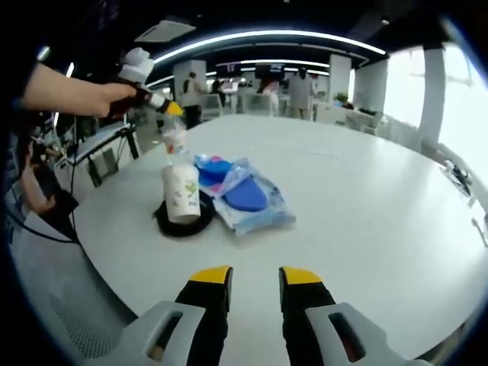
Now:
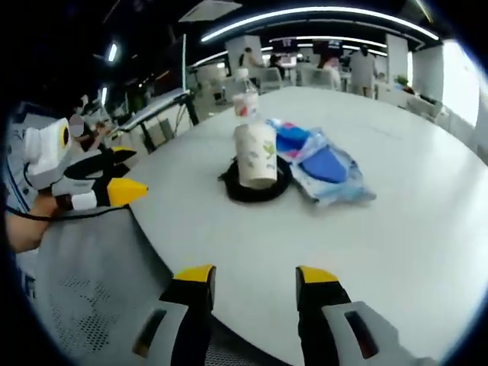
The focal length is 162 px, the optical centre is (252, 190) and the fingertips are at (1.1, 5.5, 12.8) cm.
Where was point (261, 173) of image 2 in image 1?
[185, 210]
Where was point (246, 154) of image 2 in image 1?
[171, 194]
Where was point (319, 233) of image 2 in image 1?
[241, 259]
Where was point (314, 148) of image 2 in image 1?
[235, 180]
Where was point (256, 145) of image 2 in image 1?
[179, 185]
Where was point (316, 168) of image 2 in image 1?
[237, 199]
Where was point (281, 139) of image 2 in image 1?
[206, 174]
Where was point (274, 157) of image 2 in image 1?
[195, 194]
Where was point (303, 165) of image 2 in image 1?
[226, 197]
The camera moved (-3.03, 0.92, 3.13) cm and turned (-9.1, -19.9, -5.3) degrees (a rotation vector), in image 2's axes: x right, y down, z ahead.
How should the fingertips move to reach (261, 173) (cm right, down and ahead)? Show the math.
Match in image 1: (185, 210)
Lens distortion: too large to triangulate
Depth ≈ 21.0 cm
Right of the camera = (x − centre x) × depth / focal length = (261 − 252) × 21.0 / 162 = 1.2 cm
Down from the camera = (y − centre y) × depth / focal length = (173 − 190) × 21.0 / 162 = -2.2 cm
From the fingertips = (right, down, depth) − fingertips = (1.2, -2.2, 21.0) − (1.1, 5.5, 12.8) = (0.1, -7.7, 8.2) cm
Is that point where the fingertips would close? no
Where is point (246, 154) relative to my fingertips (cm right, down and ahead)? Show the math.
Match in image 1: (171, 194)
Lens distortion: too large to triangulate
Depth ≈ 21.5 cm
Right of the camera = (x − centre x) × depth / focal length = (246 − 252) × 21.5 / 162 = -0.8 cm
Down from the camera = (y − centre y) × depth / focal length = (154 − 190) × 21.5 / 162 = -4.8 cm
From the fingertips = (right, down, depth) − fingertips = (-0.8, -4.8, 21.5) − (1.1, 5.5, 12.8) = (-1.9, -10.3, 8.7) cm
Is that point where the fingertips would close? no
